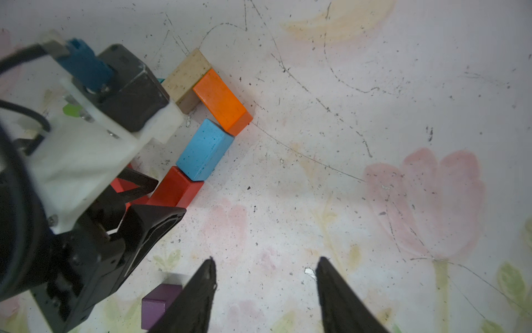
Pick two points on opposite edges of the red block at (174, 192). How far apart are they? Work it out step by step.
Actual size ≈ 3.7 cm
Opposite edges: (160, 183), (190, 202)
Apparent size = sqrt((190 - 160)^2 + (202 - 183)^2) = 36 px
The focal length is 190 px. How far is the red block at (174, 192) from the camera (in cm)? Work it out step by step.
Depth = focal length * actual size / apparent size = 190 * 3.7 / 36 = 19.5 cm
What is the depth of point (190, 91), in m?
0.204
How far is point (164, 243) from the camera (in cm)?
22.9
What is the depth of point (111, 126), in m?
0.096
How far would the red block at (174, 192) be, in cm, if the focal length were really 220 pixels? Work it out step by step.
Depth = focal length * actual size / apparent size = 220 * 3.7 / 36 = 22.6 cm
